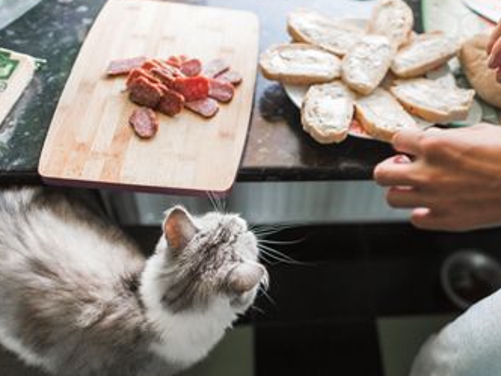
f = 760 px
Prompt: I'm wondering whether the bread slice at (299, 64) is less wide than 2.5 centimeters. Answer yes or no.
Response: No

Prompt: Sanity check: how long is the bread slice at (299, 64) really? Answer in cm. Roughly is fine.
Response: Around 10 centimeters

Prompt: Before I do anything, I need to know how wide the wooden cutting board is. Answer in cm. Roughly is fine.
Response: Around 25 centimeters

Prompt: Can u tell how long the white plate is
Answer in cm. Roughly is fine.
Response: Around 25 centimeters

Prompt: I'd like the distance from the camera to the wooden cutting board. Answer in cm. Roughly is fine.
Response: Around 93 centimeters

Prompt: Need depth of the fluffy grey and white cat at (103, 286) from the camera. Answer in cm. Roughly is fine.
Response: Around 93 centimeters

